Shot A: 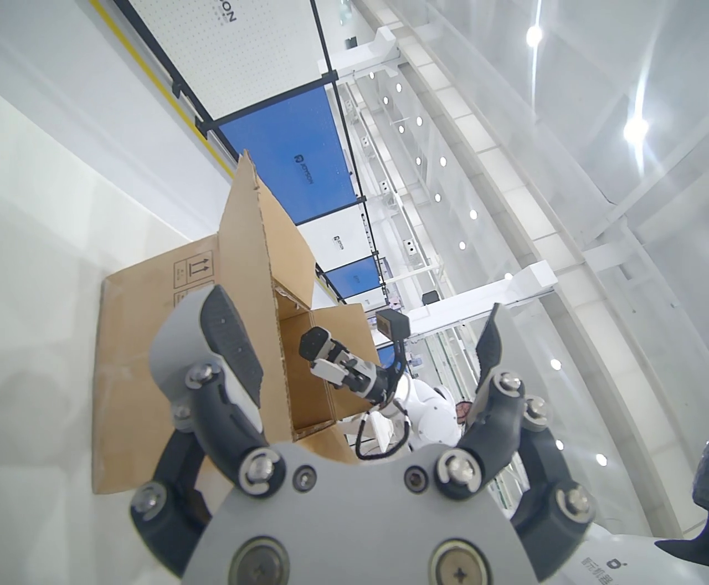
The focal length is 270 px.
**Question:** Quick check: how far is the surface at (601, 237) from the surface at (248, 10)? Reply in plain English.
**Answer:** Somewhere around 685 cm.

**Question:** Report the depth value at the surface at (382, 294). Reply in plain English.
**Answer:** About 602 cm.

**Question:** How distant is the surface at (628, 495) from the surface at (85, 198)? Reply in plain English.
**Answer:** About 886 cm.

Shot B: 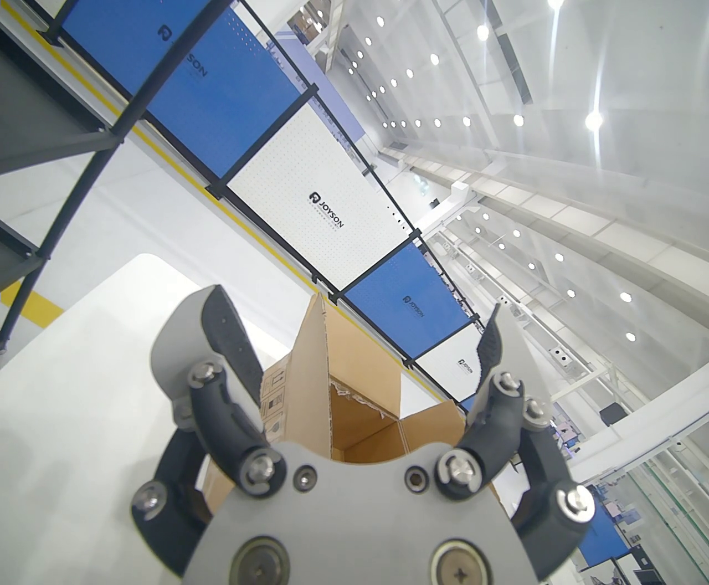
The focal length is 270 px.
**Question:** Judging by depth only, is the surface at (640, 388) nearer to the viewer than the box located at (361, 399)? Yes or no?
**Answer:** no

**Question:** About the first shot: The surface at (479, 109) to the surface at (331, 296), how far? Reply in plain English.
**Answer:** approx 601 cm

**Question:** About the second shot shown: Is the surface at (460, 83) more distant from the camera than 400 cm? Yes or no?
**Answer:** yes

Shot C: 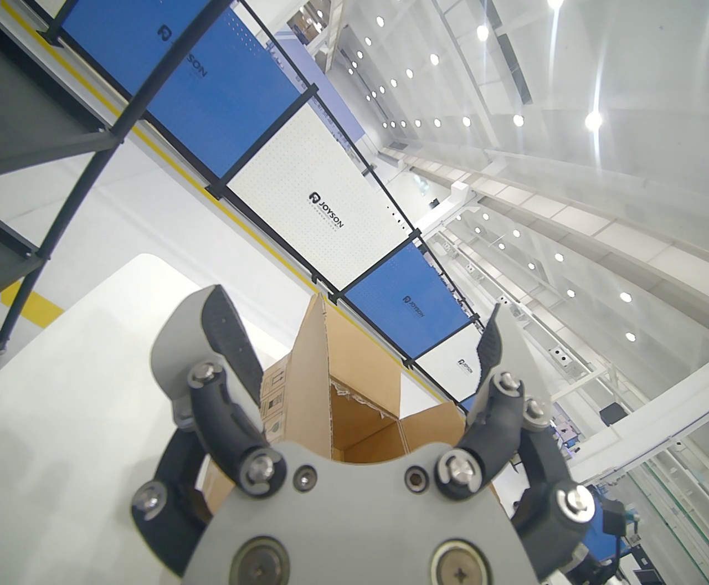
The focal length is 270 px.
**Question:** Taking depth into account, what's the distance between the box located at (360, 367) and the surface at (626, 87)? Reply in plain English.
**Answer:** Around 576 cm, point to point.

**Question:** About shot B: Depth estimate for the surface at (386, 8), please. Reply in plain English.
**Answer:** 708 cm, roughly.

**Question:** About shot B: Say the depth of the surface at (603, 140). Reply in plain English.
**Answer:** It's about 548 cm away.

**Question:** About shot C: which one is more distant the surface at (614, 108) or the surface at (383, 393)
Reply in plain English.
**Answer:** I think the surface at (614, 108).

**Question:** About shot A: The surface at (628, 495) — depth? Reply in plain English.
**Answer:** It's roughly 495 cm from the lens.

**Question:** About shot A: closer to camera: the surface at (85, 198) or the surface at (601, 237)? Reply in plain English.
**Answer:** The surface at (85, 198).

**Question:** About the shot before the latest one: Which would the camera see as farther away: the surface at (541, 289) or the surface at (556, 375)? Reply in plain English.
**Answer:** The surface at (541, 289) is the more distant one.

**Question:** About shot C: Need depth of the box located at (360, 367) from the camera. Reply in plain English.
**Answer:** The camera is 51 cm from the box located at (360, 367).

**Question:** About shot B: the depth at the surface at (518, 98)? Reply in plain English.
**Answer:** Estimated at 691 cm.

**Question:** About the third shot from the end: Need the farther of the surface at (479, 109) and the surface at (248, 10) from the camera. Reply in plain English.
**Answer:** The surface at (479, 109).

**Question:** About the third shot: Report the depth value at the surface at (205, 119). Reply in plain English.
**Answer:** The camera is 189 cm from the surface at (205, 119).

